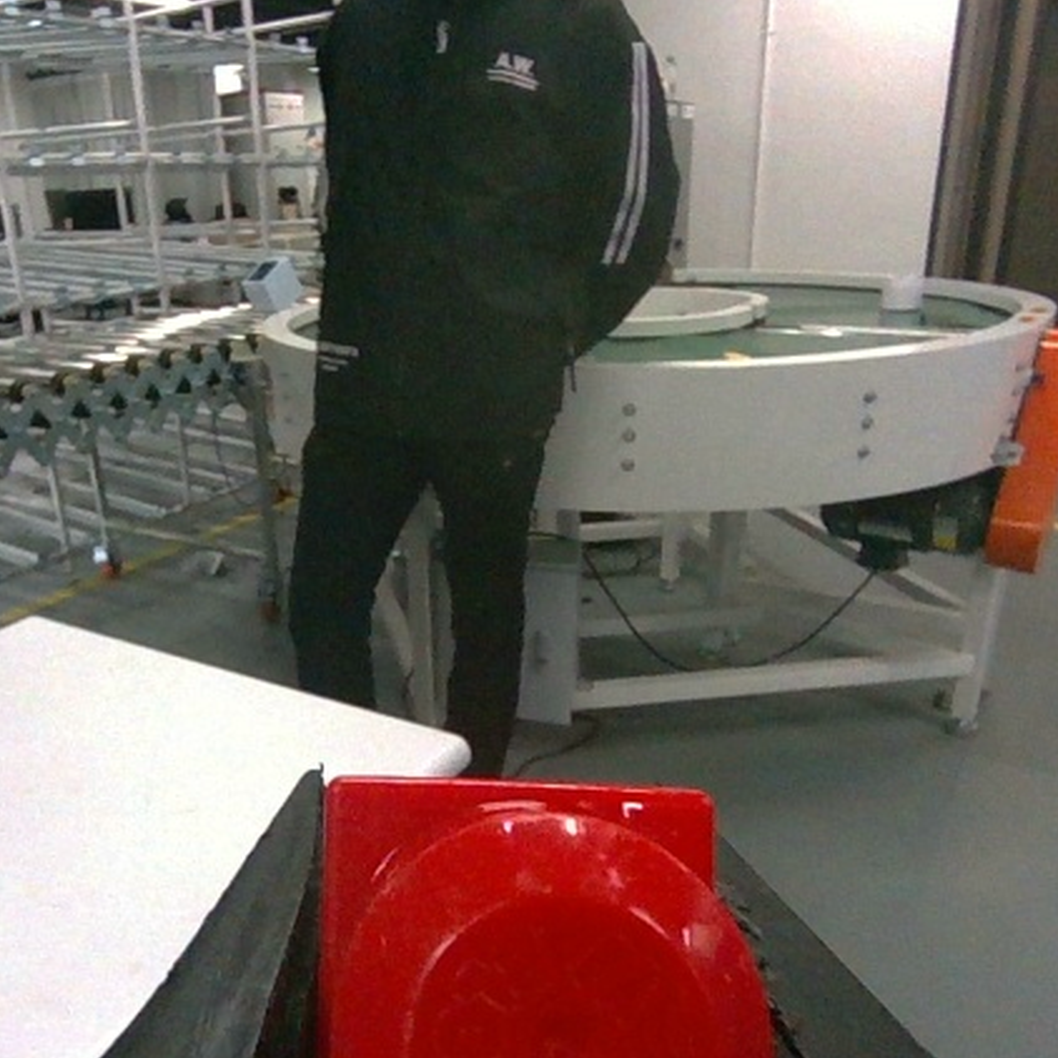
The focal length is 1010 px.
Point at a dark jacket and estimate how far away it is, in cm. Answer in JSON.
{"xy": [502, 204], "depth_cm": 136.6}
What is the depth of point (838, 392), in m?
1.57
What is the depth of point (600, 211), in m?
1.43
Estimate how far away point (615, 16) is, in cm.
134.8
